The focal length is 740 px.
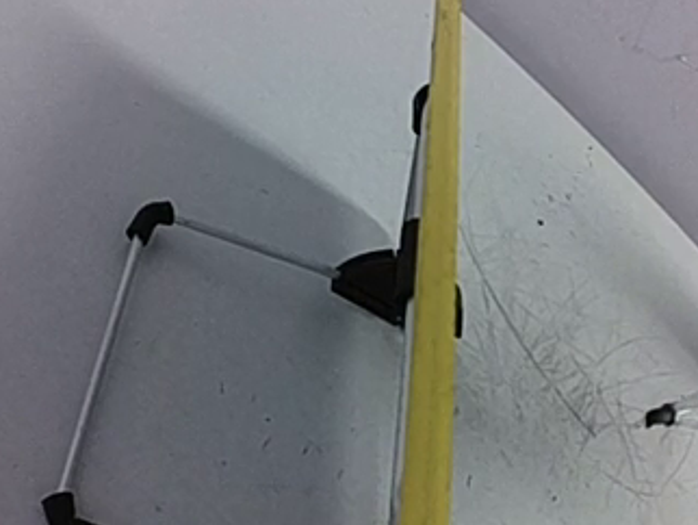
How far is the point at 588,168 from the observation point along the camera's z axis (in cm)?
62.2

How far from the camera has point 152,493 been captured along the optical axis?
26.3 centimetres

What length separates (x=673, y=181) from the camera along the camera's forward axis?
2.201 ft

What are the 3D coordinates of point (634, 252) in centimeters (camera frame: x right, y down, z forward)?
(23.4, -0.9, 57.7)

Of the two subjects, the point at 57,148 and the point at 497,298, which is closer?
the point at 57,148

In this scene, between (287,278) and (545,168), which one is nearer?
(287,278)

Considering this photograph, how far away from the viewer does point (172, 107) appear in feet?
1.279

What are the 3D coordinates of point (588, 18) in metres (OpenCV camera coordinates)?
(0.221, -0.232, 0.645)

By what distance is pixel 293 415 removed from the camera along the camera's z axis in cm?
31.7

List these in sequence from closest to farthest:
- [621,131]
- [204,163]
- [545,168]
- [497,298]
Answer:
[204,163], [497,298], [545,168], [621,131]

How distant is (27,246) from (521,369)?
27.3 cm

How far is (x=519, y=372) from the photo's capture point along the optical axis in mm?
413

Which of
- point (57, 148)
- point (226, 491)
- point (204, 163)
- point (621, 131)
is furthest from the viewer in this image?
point (621, 131)

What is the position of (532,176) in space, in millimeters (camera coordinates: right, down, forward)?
(141, -67, 556)

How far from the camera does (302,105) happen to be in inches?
17.81

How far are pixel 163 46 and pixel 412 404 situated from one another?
1.220 ft

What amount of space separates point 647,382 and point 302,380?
270 mm

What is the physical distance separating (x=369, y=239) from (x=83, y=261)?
16.4 cm

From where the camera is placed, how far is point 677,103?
0.638m

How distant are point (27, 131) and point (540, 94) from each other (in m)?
0.473

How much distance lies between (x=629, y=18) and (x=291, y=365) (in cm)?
49.3

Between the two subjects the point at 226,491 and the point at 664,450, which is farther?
the point at 664,450

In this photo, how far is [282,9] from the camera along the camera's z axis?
507mm
